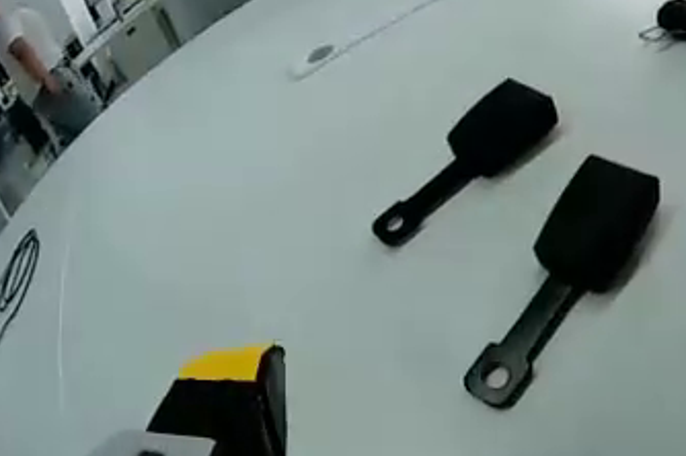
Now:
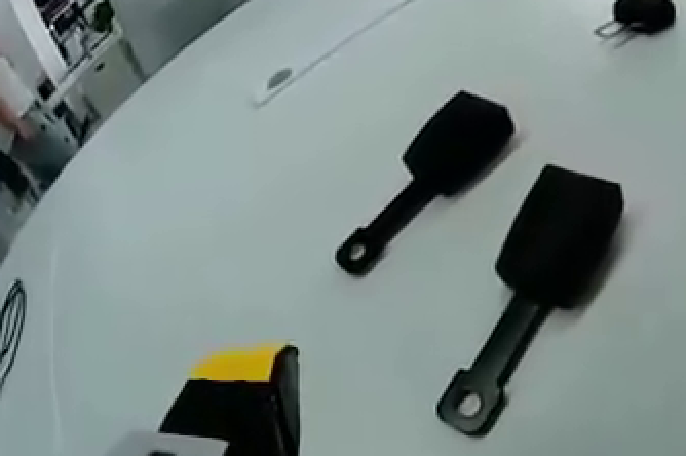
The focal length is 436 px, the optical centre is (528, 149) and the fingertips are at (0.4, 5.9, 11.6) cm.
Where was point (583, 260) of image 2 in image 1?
[617, 248]
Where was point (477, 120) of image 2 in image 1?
[522, 107]
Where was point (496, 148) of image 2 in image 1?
[538, 136]
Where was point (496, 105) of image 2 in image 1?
[541, 95]
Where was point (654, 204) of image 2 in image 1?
out of view
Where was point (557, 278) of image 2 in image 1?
[591, 263]
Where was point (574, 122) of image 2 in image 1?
[616, 117]
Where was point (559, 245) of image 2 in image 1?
[596, 232]
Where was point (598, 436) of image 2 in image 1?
[620, 417]
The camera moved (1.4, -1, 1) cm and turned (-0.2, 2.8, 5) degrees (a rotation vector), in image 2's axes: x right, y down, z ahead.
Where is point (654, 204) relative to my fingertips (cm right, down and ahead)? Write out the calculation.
Match in image 1: out of view, so can't triangulate
Estimated depth ~ 26.2 cm
Right of the camera ~ 7.8 cm
Down from the camera ~ 3.4 cm
Offset = (right, down, depth) - fingertips = (7.8, 3.4, 26.2) - (0.4, 5.9, 11.6) = (7.4, -2.5, 14.6) cm
Between the fingers? no
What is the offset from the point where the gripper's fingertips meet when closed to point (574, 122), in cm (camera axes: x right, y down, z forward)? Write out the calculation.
Match in image 1: (616, 117)
Lens distortion: too large to triangulate
Estimated depth ~ 32.7 cm
Right of the camera = (x - centre x) * depth / focal length = (574 - 528) * 32.7 / 436 = 3.5 cm
Down from the camera = (y - centre y) * depth / focal length = (122 - 149) * 32.7 / 436 = -2.0 cm
Offset = (right, down, depth) - fingertips = (3.5, -2.0, 32.7) - (0.4, 5.9, 11.6) = (3.1, -7.9, 21.1) cm
Between the fingers? no
